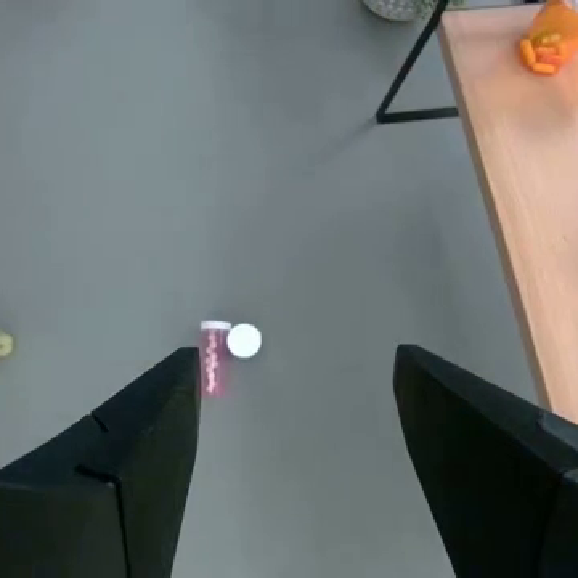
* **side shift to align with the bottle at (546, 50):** 19.3 cm to the right
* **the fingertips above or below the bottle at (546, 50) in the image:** below
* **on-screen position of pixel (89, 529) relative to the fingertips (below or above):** below
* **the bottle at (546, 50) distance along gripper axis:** 30.7 cm
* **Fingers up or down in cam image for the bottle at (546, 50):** up
